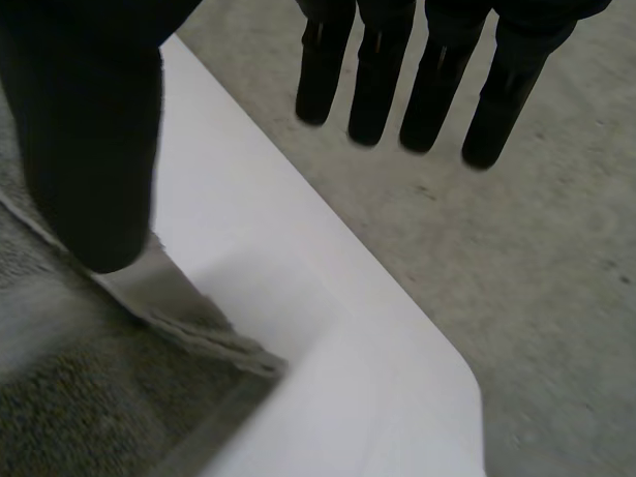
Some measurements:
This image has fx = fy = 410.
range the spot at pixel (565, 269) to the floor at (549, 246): 33 mm
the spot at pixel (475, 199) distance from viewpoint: 500 mm
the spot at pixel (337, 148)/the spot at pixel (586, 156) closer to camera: The spot at pixel (586, 156)
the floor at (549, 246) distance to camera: 485 mm
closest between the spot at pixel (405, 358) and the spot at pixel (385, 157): The spot at pixel (405, 358)
